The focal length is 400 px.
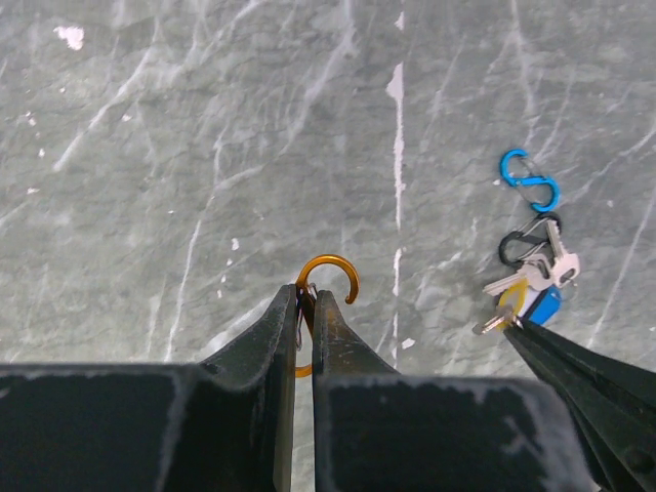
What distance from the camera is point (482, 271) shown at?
0.27 metres

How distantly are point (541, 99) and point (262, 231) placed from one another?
0.666ft

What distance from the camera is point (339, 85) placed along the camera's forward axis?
0.24 meters

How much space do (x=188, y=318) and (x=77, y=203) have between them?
3.42 inches

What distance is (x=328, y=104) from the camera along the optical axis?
0.24 metres

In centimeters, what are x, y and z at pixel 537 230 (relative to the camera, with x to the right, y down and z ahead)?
(14.4, -1.3, 27.3)

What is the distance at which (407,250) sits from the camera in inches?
10.15

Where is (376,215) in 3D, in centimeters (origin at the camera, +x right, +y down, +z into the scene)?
(3.1, -2.0, 25.1)

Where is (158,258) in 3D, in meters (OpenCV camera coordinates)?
(-0.096, 0.006, 0.228)

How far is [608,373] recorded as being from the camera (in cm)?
16.4

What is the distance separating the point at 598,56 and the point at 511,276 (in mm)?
160

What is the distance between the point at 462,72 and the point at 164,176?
192 mm

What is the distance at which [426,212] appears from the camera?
257 millimetres

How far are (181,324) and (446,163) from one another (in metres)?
0.19

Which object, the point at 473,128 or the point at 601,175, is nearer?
the point at 473,128

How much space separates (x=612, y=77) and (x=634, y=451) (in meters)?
0.25

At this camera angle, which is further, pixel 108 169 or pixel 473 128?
pixel 473 128

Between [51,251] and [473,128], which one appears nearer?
[51,251]

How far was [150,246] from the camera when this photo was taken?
8.90 inches

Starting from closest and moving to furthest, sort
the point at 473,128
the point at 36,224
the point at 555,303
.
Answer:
the point at 36,224
the point at 473,128
the point at 555,303

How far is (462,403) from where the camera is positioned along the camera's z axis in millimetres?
37

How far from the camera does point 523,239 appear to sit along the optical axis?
0.892 ft

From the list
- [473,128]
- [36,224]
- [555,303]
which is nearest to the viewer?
[36,224]
